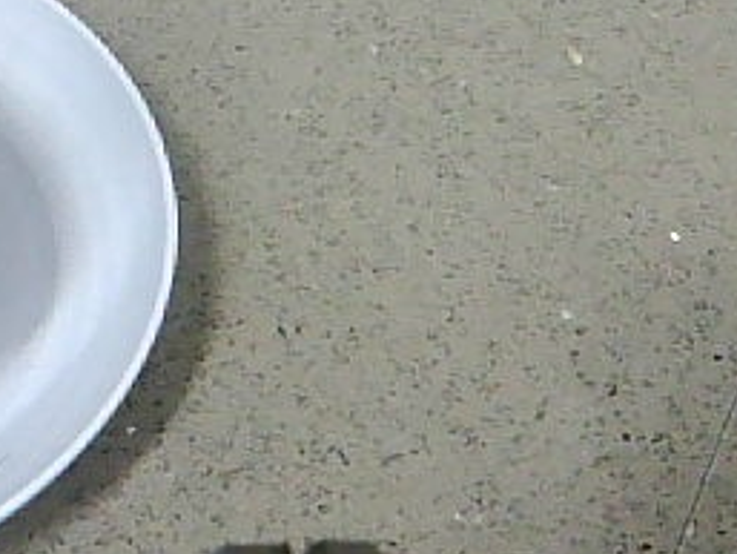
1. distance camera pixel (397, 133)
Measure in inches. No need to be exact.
Roughly 17 in
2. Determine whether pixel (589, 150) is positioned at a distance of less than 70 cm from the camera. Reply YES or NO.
YES
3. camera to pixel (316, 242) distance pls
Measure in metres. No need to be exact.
Roughly 0.41 m
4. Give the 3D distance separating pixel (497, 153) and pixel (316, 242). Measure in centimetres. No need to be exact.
Roughly 7 cm
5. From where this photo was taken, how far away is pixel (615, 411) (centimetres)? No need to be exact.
Roughly 40 cm
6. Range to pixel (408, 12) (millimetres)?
Roughly 474 mm
